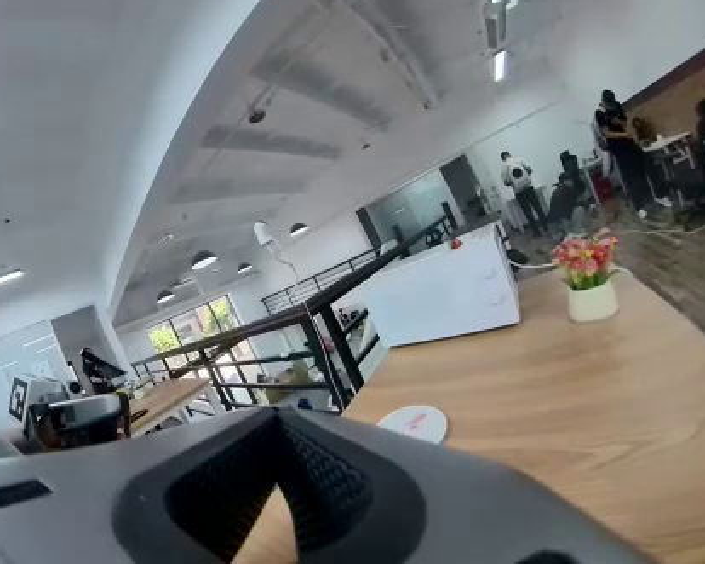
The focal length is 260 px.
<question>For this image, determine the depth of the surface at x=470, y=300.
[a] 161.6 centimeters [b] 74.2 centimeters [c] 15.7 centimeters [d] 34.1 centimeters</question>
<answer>b</answer>
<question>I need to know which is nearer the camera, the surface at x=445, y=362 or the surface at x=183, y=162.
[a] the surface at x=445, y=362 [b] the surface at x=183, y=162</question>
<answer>a</answer>
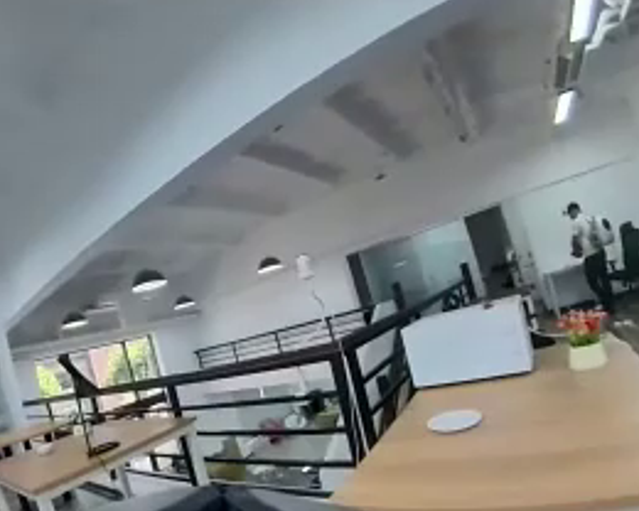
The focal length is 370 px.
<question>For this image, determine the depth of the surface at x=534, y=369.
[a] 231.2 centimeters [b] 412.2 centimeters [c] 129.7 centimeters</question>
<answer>c</answer>
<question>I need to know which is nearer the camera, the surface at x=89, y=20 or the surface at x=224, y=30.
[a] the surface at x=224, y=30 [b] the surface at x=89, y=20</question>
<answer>a</answer>
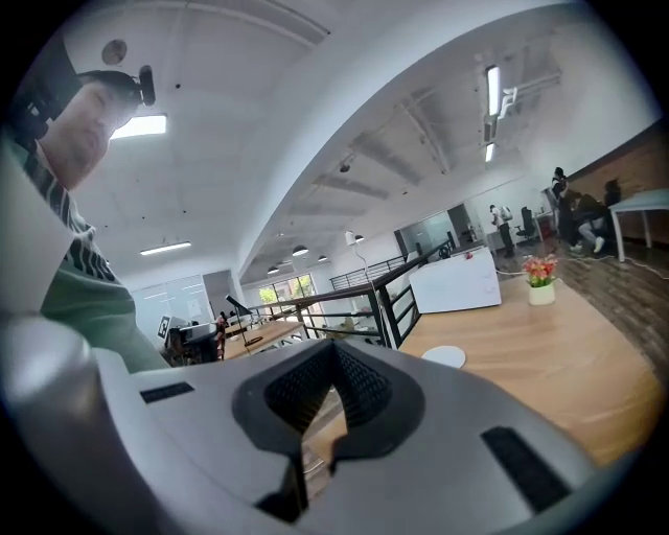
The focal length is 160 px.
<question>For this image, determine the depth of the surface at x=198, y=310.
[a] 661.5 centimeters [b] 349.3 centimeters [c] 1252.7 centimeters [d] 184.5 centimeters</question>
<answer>b</answer>
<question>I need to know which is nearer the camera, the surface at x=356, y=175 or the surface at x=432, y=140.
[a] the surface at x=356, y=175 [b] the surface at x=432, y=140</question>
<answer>b</answer>
